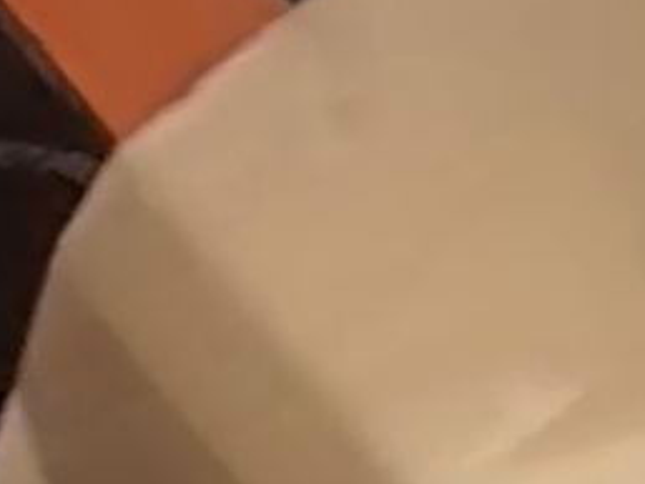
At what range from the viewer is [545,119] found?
0.404 metres

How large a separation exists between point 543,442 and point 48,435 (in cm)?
14.5

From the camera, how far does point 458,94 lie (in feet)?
1.335

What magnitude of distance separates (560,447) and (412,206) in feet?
0.197

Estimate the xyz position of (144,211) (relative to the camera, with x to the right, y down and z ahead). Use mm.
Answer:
(-38, -6, 408)

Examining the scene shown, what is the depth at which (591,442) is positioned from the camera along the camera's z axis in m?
0.381

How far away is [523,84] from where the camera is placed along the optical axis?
1.335 feet

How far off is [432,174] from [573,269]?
0.036 meters

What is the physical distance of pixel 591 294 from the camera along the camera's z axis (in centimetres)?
39.2

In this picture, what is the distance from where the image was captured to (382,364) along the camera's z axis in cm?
39.2

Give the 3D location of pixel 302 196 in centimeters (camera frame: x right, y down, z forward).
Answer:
(-0.4, -1.0, 40.3)

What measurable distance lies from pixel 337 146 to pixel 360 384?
52 mm

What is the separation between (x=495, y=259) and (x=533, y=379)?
27mm

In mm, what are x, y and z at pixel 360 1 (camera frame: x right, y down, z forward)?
(8, -52, 412)

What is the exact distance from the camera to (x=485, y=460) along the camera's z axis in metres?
0.384

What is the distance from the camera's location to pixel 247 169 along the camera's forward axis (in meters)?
0.404

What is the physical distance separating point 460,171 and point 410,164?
0.036 feet

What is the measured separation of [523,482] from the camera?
38.1 cm
